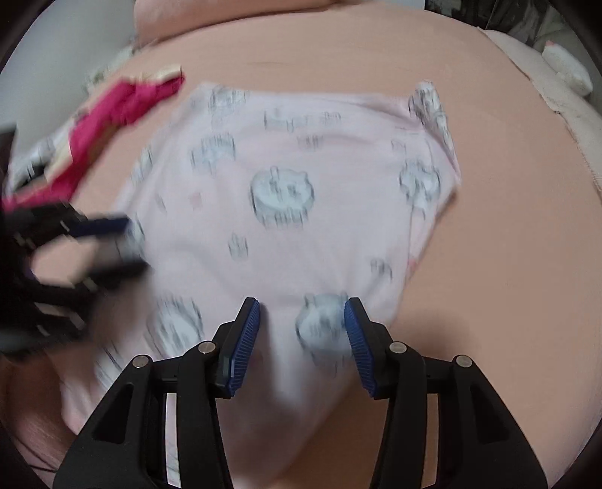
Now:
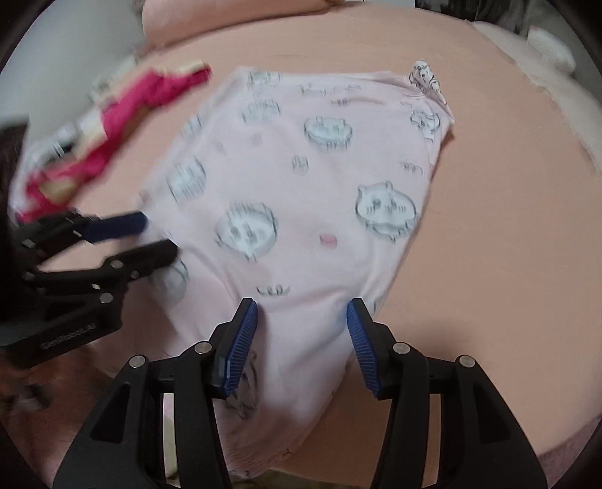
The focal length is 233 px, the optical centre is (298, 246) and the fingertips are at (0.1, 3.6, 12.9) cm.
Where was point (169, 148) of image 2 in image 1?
[119, 192]
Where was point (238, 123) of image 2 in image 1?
[185, 168]
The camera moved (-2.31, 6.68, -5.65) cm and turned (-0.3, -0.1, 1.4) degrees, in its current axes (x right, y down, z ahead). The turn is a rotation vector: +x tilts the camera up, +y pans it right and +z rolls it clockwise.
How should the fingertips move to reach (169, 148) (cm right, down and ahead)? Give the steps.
Match in image 1: (119, 192)
Lens distortion: too large to triangulate
Depth by eye ≈ 23.1 cm
Right of the camera ≈ -15.5 cm
Down from the camera ≈ -11.8 cm
From the fingertips = (right, down, depth) − fingertips = (-15.5, -11.8, 23.1) − (0.1, 3.6, 12.9) = (-15.6, -15.4, 10.2) cm
Between the fingers? no
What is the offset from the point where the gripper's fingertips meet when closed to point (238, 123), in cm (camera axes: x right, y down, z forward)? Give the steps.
Match in image 1: (185, 168)
Lens distortion: large, but it mostly cancels out here
With the camera's turn undone = (185, 168) rotated by (0.3, 0.1, -1.4) degrees = (183, 169)
Disparity in x = 183 − 238 = -55 px
Pixels from centre = 183 − 298 = -115 px
Depth = (focal length × move right − pixels from centre × move ahead) / disparity = (233 × (-2.31) − (-115) × (-5.65)) / (-55) = (-538.23 − 649.75) / (-55) = -1187.98 / (-55) = 21.6 cm
Right of the camera ≈ -6.3 cm
Down from the camera ≈ -12.9 cm
From the fingertips = (right, down, depth) − fingertips = (-6.3, -12.9, 21.6) − (0.1, 3.6, 12.9) = (-6.4, -16.5, 8.7) cm
Between the fingers? no
